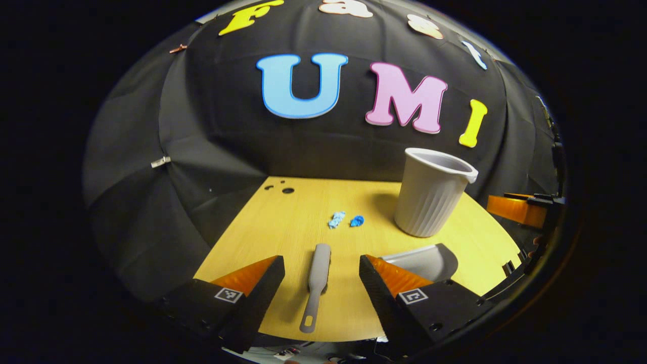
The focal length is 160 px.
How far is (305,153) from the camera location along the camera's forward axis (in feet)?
2.179

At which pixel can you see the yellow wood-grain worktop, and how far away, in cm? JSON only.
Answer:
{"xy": [283, 222], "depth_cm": 48.8}

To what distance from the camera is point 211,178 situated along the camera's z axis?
614 mm

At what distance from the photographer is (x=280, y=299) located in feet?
0.815

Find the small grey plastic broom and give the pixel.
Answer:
[317,283]

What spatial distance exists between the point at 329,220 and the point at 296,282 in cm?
25.5

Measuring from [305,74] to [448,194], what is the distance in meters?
0.604

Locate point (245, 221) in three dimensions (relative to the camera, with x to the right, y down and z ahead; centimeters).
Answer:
(-25.3, 13.8, 47.6)

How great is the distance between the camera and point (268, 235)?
430 mm

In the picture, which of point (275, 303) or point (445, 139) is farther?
point (445, 139)

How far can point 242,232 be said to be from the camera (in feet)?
1.402

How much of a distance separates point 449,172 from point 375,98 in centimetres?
40.8

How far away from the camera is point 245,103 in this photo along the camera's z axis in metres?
0.500

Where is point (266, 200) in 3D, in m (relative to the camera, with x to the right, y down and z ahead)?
(-0.218, 0.069, 0.598)

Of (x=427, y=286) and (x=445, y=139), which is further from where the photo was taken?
(x=445, y=139)

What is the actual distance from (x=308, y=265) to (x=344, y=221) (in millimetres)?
212

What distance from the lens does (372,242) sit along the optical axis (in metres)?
0.423

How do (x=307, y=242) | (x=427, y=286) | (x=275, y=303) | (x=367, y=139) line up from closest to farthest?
(x=427, y=286), (x=275, y=303), (x=307, y=242), (x=367, y=139)

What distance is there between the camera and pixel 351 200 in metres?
0.623
